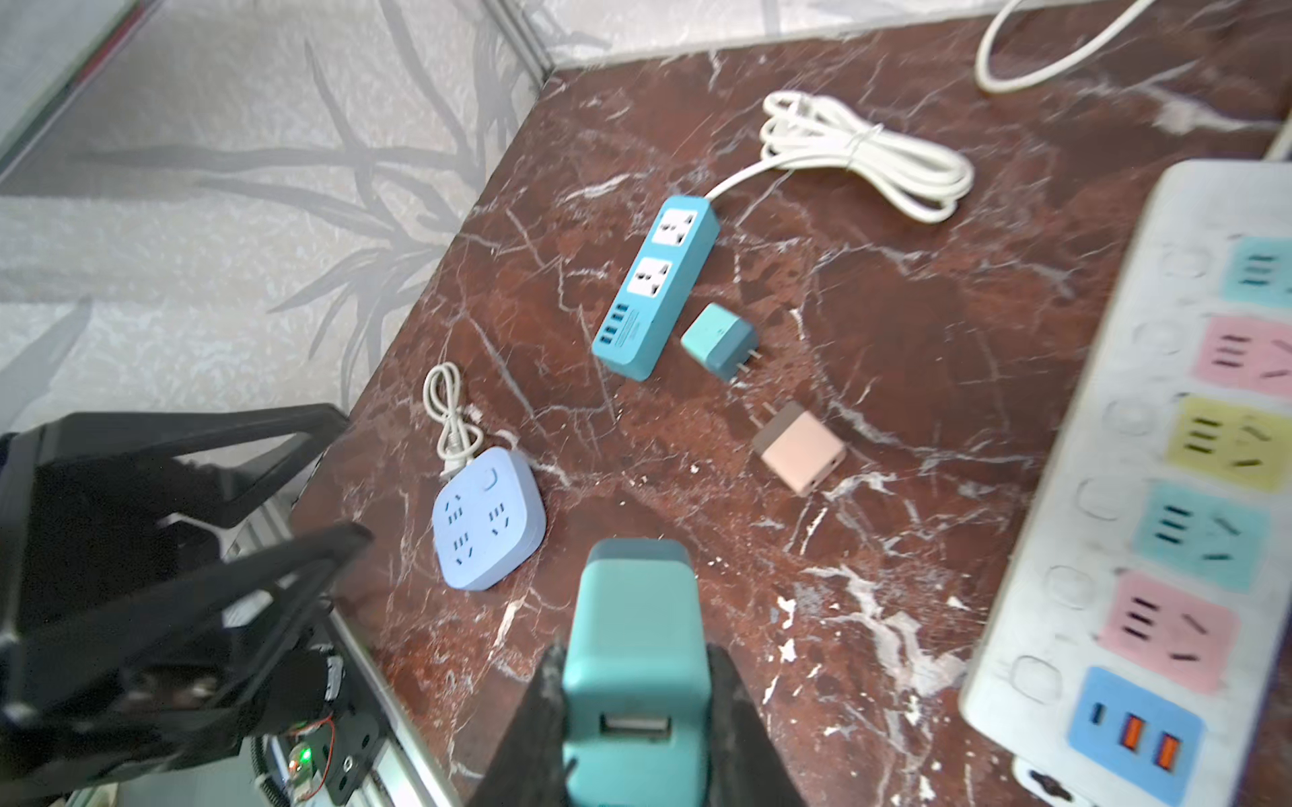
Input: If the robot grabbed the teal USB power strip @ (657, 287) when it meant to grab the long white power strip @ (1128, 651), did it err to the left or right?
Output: Left
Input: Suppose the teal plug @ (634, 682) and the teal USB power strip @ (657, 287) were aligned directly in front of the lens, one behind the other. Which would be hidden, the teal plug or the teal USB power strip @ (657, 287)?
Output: The teal USB power strip
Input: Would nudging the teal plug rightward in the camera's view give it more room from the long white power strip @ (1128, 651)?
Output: No
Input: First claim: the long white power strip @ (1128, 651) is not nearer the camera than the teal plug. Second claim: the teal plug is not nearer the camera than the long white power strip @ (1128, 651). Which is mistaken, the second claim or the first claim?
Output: The second claim
